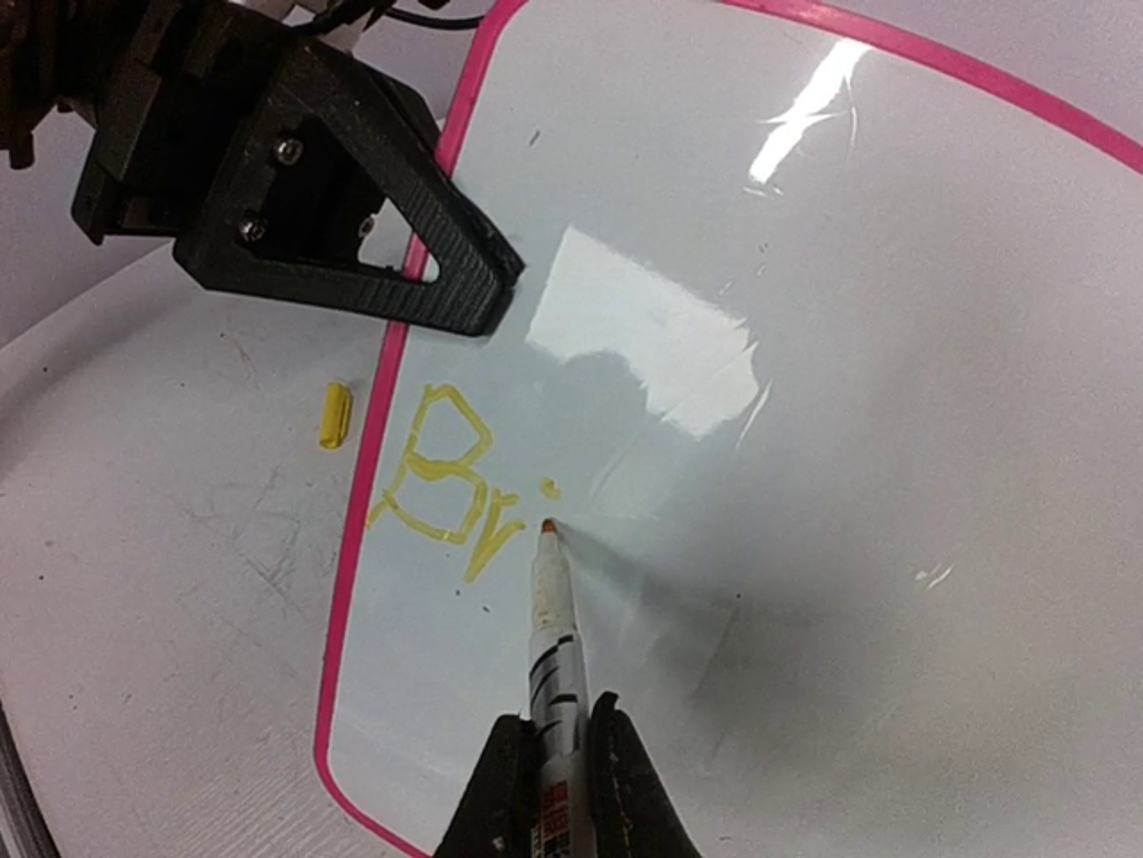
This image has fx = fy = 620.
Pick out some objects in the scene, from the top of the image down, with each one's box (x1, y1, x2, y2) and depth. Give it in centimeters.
1. whiteboard with pink border: [316, 0, 1143, 858], 11.2 cm
2. yellow marker cap: [320, 383, 352, 450], 35.2 cm

